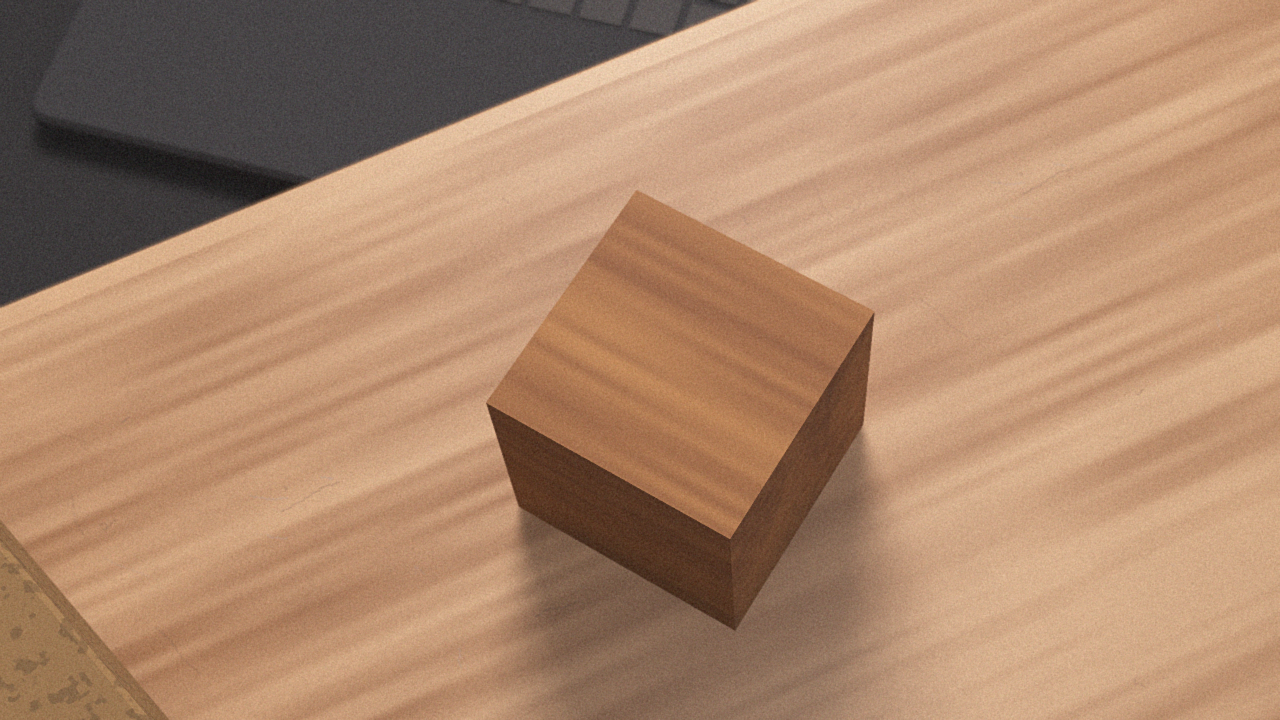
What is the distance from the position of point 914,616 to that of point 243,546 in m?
0.107

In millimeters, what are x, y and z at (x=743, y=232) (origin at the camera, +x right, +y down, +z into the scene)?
(18, -22, 338)

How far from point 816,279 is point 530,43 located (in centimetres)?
40.3

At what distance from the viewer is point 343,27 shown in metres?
0.725

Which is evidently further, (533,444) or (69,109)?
(69,109)

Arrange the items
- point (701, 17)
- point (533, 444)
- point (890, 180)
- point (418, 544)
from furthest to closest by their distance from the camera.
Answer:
point (701, 17) → point (890, 180) → point (418, 544) → point (533, 444)

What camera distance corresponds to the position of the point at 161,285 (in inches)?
13.39

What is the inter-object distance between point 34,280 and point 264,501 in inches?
16.30

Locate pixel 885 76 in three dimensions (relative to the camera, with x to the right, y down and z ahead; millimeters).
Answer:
(43, -50, 349)

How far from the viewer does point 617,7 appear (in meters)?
0.720

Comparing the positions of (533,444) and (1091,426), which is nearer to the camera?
(533,444)

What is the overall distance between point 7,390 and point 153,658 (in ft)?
0.182

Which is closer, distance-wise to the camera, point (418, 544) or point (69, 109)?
point (418, 544)

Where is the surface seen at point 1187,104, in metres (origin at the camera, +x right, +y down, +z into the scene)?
(0.094, -0.044, 0.343)

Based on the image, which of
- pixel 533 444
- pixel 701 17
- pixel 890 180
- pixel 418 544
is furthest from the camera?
pixel 701 17

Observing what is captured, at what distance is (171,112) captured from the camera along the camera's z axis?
713 mm

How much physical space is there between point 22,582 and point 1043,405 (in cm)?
15.9

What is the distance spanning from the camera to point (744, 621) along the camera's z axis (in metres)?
0.308

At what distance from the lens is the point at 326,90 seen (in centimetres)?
71.3

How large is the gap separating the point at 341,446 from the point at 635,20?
1.371 ft

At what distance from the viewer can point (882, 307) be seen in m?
0.330

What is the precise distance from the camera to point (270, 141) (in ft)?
2.314

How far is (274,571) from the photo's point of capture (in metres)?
0.316
